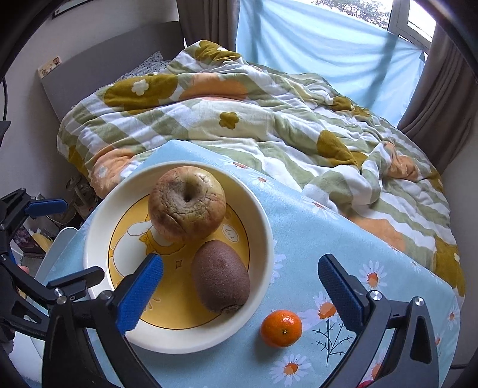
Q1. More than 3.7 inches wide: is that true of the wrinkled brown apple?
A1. no

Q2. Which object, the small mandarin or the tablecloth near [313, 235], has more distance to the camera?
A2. tablecloth

